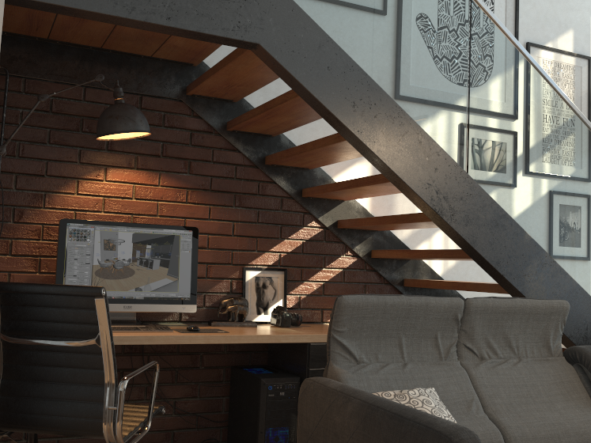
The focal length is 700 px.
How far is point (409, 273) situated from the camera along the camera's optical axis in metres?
4.58

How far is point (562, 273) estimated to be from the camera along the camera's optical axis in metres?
3.55

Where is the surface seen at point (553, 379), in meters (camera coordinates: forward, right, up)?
(3.21, 1.19, -0.73)

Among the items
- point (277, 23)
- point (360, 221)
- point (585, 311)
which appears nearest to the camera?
point (277, 23)

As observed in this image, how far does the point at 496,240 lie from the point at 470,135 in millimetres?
530

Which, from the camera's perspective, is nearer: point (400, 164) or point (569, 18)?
point (400, 164)

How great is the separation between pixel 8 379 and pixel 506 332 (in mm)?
2122

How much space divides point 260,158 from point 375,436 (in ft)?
7.27

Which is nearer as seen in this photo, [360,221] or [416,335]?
[416,335]

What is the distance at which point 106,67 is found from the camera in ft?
12.5

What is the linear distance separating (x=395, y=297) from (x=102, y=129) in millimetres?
1641

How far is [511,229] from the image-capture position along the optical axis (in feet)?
11.2

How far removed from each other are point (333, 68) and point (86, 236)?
5.05 ft

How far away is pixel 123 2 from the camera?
2.68 m

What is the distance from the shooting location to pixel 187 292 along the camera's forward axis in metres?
3.79

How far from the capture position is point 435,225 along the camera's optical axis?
12.1 feet

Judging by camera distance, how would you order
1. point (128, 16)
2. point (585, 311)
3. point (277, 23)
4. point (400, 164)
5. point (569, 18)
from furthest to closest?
point (569, 18) → point (585, 311) → point (400, 164) → point (277, 23) → point (128, 16)

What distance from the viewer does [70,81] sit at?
3742 millimetres

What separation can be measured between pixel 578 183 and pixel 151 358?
2.49 meters

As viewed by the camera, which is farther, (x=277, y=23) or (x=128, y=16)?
(x=277, y=23)

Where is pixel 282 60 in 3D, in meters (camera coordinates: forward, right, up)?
(2.95, -0.06, 0.68)

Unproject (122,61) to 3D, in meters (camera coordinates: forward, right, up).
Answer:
(3.86, -0.95, 0.88)

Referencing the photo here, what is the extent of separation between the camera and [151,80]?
12.9ft
